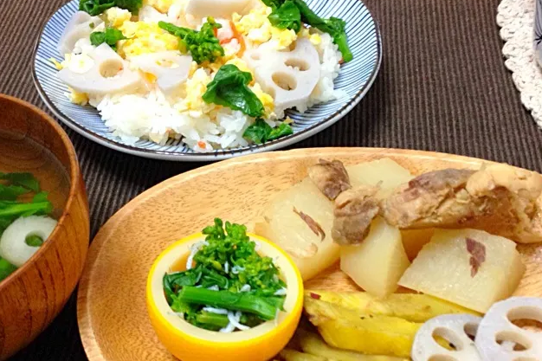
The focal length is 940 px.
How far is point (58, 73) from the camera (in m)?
0.494
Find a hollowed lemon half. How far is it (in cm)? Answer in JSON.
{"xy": [222, 342], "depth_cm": 34.2}
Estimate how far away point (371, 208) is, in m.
0.379
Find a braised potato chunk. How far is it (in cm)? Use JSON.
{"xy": [466, 268], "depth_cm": 37.0}
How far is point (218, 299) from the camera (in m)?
0.352
